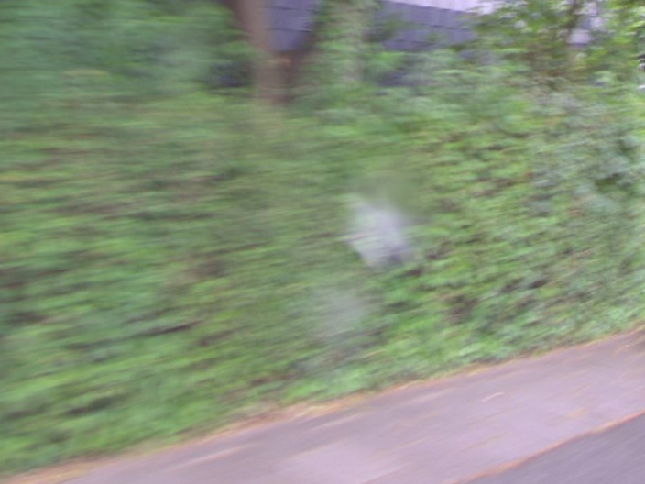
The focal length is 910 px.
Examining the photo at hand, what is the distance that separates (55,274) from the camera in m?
3.74

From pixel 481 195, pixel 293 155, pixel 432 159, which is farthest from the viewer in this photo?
pixel 481 195

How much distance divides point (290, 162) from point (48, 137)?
4.38 feet

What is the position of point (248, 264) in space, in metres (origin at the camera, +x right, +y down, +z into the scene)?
(-0.37, 0.10, 4.50)

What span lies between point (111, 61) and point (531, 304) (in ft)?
11.4

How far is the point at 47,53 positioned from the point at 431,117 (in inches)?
87.9

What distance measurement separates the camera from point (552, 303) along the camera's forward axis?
6.63 metres

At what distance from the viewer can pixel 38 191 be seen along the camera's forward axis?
3.71 m

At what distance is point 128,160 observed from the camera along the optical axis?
4002mm

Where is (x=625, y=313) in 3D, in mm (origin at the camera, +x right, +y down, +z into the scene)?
(2339, 521, 7284)

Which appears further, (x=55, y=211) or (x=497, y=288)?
(x=497, y=288)

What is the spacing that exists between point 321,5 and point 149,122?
252 centimetres

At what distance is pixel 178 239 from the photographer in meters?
4.12

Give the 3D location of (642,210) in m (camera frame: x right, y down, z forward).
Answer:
(2.49, -0.25, 7.29)

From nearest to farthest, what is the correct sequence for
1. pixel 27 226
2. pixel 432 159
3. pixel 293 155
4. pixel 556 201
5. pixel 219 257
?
pixel 27 226 → pixel 219 257 → pixel 293 155 → pixel 432 159 → pixel 556 201

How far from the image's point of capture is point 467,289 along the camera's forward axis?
5836mm

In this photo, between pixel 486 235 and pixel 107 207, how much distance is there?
2.74 metres

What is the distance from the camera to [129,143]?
3912 mm

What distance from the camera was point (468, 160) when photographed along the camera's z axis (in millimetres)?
5571

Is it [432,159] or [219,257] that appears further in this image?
[432,159]

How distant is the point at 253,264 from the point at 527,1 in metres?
5.41

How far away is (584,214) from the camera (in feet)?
21.7

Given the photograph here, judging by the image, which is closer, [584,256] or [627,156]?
[584,256]
